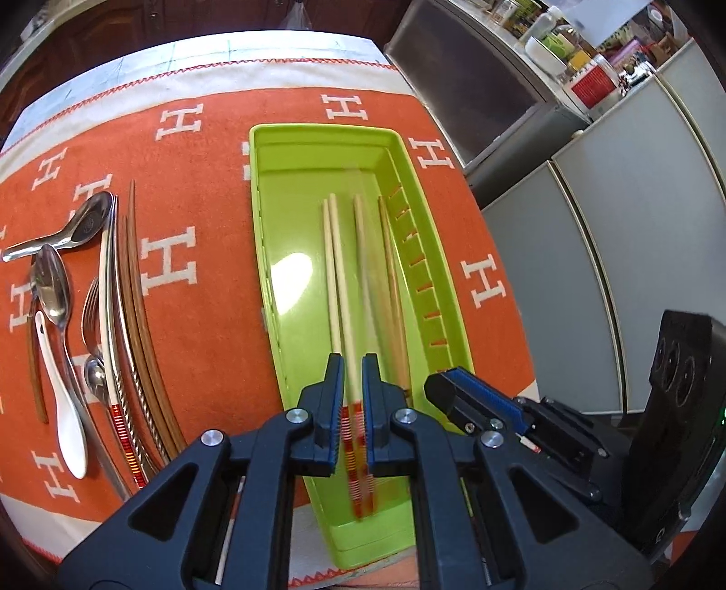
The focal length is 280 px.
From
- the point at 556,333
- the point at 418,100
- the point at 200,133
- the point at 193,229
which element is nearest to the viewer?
the point at 193,229

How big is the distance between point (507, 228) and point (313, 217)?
547mm

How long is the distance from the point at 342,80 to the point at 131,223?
286 mm

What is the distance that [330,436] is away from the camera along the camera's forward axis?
0.07 meters

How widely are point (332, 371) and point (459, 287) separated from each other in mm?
168

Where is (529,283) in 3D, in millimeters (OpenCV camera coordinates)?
(396, -4, 547)

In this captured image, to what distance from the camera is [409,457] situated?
0.220 ft

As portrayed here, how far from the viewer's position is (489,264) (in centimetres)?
25.7

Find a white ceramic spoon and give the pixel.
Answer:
(64,409)

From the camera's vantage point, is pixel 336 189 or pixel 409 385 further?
pixel 336 189

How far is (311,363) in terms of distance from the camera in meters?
0.18

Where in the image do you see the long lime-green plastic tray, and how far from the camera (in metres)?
[268,217], 0.198 metres

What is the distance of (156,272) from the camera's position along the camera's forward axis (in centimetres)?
16.3

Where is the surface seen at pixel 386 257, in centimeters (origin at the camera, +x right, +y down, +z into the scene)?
(2.4, -2.2, 21.8)

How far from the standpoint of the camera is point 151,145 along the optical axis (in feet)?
0.60

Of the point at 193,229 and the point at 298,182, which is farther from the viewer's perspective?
the point at 298,182

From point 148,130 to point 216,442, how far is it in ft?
0.93

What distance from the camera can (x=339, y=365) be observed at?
11.2 centimetres

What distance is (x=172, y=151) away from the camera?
7.44 inches
